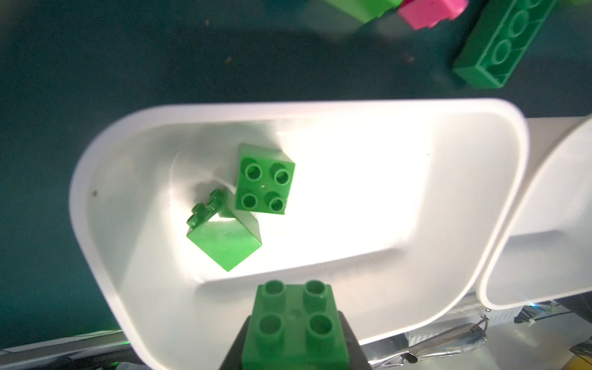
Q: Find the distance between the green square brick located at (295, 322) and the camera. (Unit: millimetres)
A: Relative to the camera, the green square brick located at (295, 322) sits at a depth of 75 mm.
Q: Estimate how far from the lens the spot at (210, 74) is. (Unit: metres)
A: The camera is separated from the spot at (210, 74) by 0.127 m.
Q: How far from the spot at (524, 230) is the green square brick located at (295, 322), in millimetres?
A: The estimated distance from the spot at (524, 230) to the green square brick located at (295, 322) is 346 mm.
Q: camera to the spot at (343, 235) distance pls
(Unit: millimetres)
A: The depth of the spot at (343, 235) is 200 mm.
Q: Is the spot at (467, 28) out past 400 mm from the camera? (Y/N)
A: N
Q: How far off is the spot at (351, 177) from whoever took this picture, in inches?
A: The z-distance from the camera to the spot at (351, 177) is 6.9 in.
